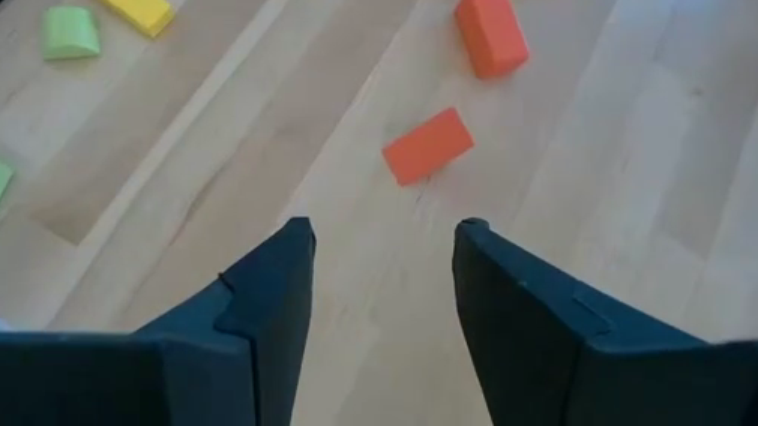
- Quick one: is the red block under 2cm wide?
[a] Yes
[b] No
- [b] No
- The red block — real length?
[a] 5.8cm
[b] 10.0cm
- [a] 5.8cm
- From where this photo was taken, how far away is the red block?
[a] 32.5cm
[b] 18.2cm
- [a] 32.5cm
